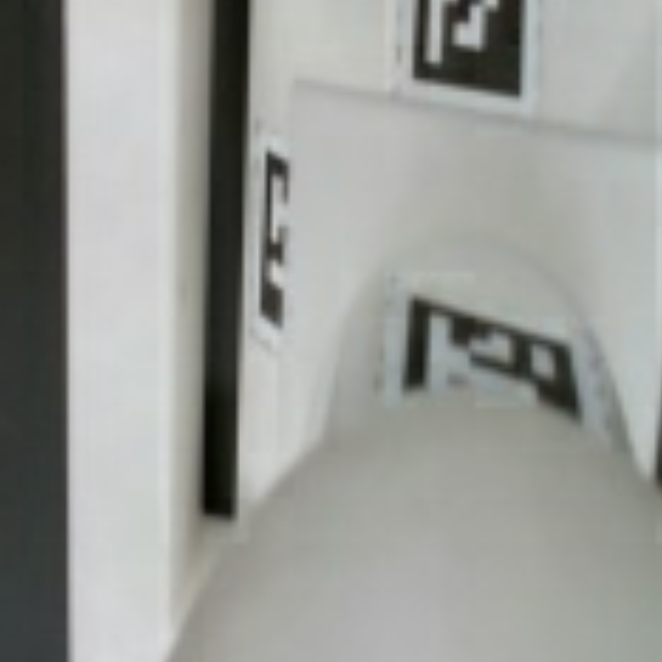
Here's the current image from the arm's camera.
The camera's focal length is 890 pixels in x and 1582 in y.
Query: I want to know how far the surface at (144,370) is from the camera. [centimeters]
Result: It's roughly 17.1 cm from the lens.
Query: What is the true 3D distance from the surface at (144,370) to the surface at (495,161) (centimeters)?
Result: The distance is about 7.8 cm.
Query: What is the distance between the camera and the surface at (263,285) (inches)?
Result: Approximately 7.2 in.
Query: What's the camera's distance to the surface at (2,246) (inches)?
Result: I'd estimate 7.8 in.
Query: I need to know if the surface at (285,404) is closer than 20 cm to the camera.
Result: Yes
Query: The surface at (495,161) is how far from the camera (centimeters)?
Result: Around 12.3 cm.
